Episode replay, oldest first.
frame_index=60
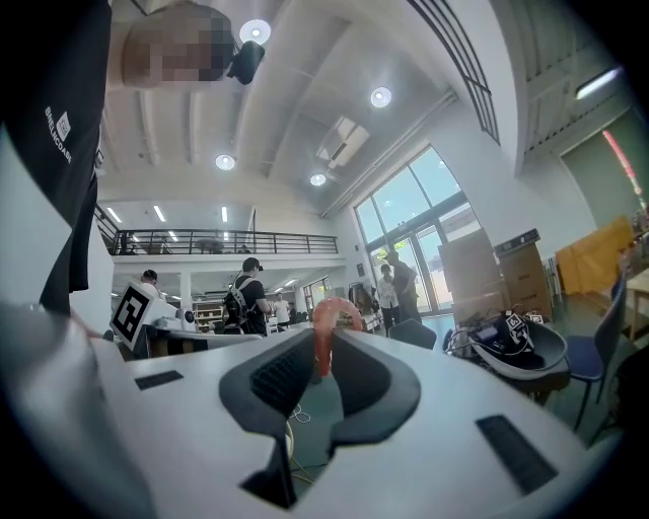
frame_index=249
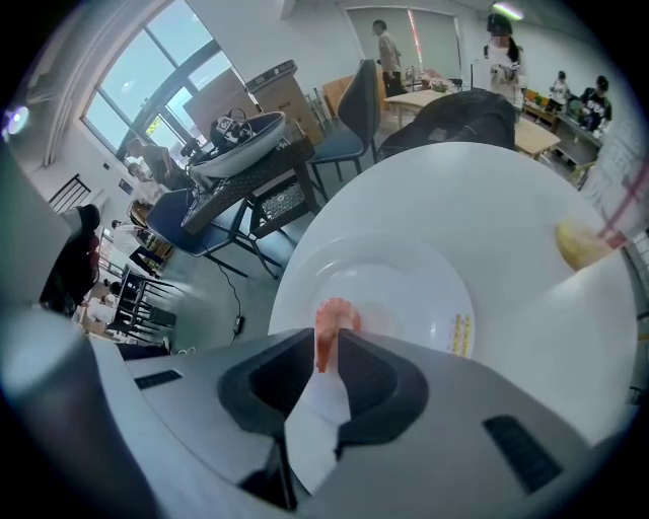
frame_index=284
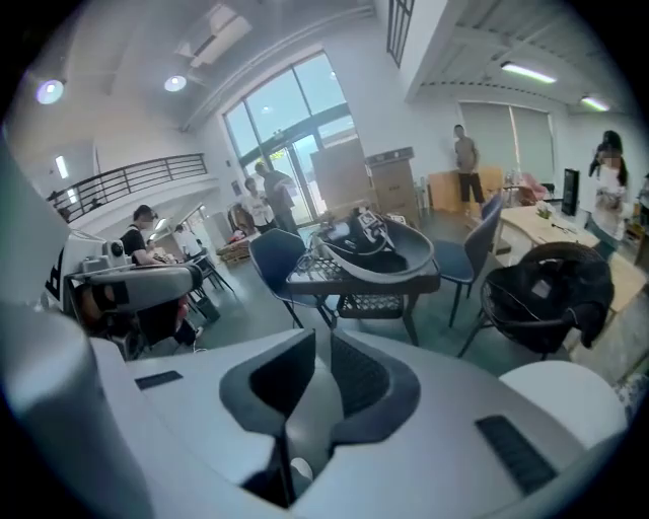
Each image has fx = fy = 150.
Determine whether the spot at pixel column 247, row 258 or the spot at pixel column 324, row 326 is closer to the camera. the spot at pixel column 324, row 326
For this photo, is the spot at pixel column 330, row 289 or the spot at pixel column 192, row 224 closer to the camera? the spot at pixel column 330, row 289
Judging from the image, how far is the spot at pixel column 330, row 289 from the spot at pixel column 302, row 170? 4.0 m
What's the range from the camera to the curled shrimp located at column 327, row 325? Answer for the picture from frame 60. 0.1 m
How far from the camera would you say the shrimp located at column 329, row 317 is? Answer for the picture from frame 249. 0.1 m
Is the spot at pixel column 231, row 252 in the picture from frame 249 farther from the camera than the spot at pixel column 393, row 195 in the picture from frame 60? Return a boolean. false
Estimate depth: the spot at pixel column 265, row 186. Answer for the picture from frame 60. 5.2 m
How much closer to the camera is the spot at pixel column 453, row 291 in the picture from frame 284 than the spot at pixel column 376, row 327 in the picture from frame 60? 2.7 m
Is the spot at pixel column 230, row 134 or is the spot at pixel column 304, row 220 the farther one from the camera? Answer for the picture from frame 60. the spot at pixel column 304, row 220
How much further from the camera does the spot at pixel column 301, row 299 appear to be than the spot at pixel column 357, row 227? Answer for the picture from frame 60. 1.2 m
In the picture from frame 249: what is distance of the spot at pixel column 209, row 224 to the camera 0.8 m
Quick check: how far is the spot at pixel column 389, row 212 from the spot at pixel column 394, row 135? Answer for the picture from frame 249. 0.8 m
